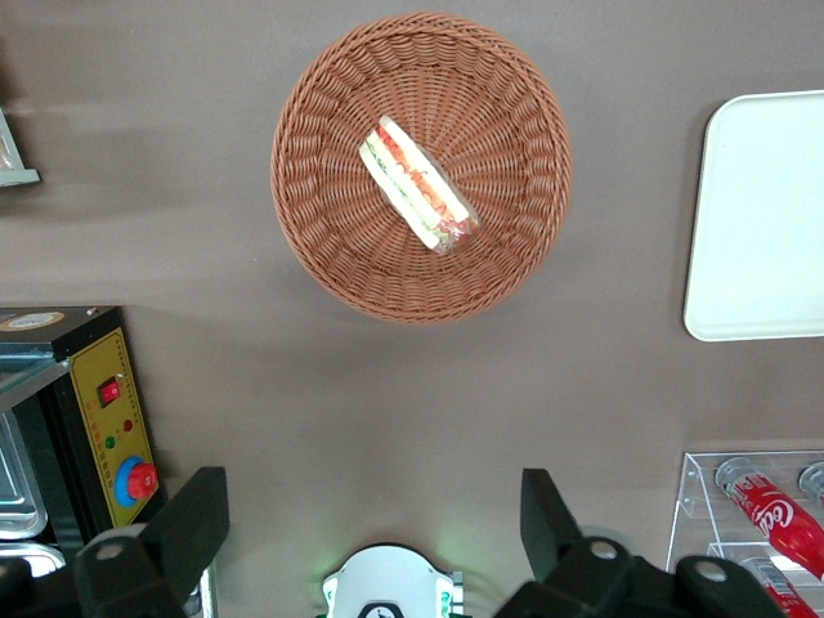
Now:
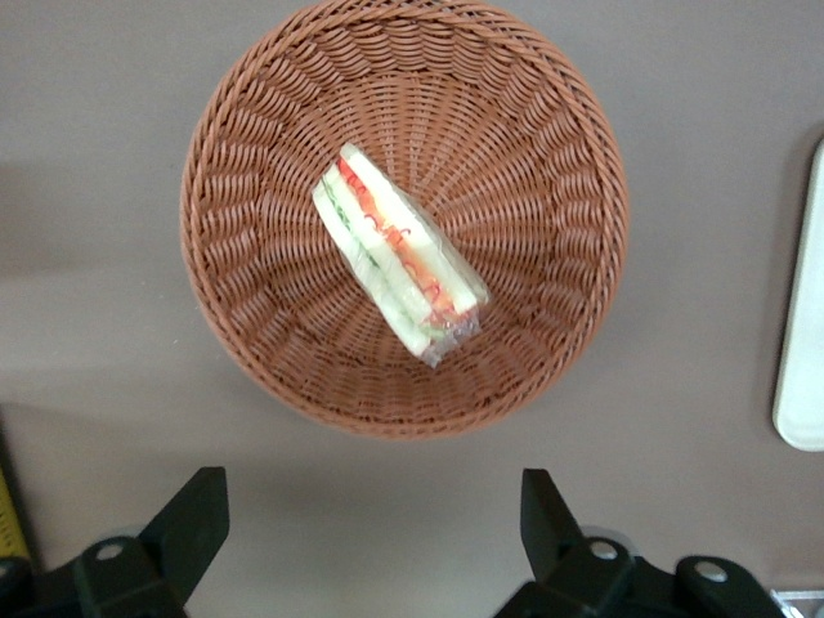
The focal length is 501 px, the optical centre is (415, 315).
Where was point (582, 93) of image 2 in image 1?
[541, 83]
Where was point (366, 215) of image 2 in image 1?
[397, 163]
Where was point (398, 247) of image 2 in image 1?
[419, 183]
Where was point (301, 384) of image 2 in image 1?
[348, 284]
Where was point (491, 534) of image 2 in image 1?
[480, 408]
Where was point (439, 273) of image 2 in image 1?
[446, 198]
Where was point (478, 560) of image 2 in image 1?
[470, 428]
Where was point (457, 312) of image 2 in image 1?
[457, 221]
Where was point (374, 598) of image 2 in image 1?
[393, 457]
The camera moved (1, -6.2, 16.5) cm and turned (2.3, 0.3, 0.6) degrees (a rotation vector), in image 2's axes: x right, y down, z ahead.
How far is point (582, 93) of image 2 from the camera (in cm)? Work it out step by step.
In image 1: (541, 83)
Lens distortion: small
With the camera's turn undone = (541, 83) rotated by (-2.3, -0.3, -0.6) degrees = (534, 106)
Shift in x = 534 − 582 = -48 px
Pixels from centre = 534 − 415 = 119 px
Depth = (focal length × move right − pixels from centre × move ahead) / shift = (501 × 1 − 119 × 16.5) / (-48) = (501 − 1963.5) / (-48) = -1462.5 / (-48) = 30.5 cm
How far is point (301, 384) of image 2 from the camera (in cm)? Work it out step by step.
In image 1: (348, 284)
Lens distortion: small
With the camera's turn undone = (348, 284) rotated by (-2.3, -0.3, -0.6) degrees = (345, 305)
Shift in y = 305 − 384 = -79 px
Pixels from centre = 305 − 315 = -10 px
Depth = (focal length × move down − pixels from centre × move ahead) / shift = (501 × (-6.2) − (-10) × 16.5) / (-79) = (-3106.2 − (-165)) / (-79) = -2941.2 / (-79) = 37.2 cm
